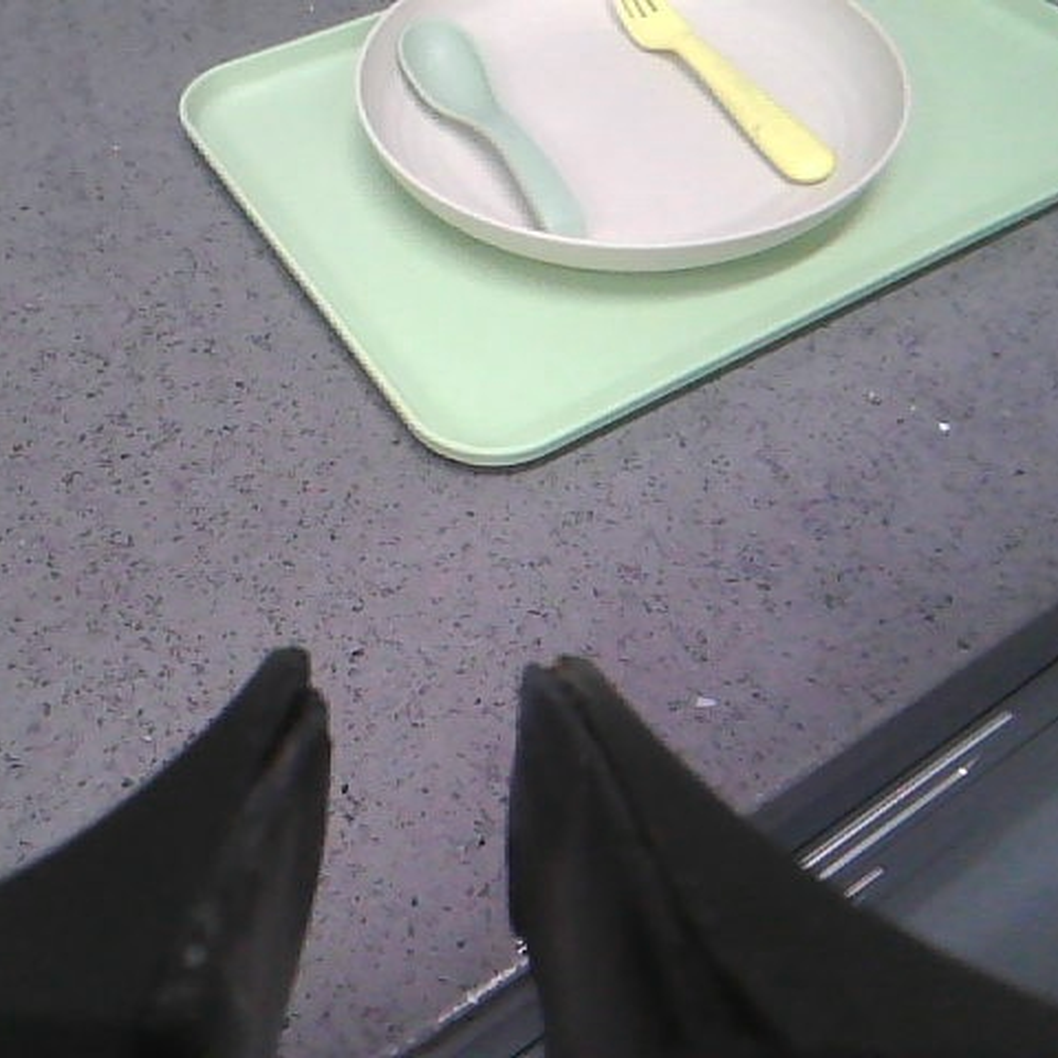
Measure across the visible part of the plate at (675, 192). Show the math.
Physical size ≈ 20.6 cm
Edge pixels: (369, 135), (902, 135)
Size in the image = 902 − 369 = 533 px
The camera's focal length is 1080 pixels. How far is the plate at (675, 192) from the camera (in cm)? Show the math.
Depth = focal length × physical size / size in the image = 1080 × 20.6 / 533 = 41.7 cm
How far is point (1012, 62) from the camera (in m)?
0.488
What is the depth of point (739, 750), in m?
0.298
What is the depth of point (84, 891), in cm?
7.1
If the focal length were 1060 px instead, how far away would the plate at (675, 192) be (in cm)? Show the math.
Depth = focal length × physical size / size in the image = 1060 × 20.6 / 533 = 41.0 cm
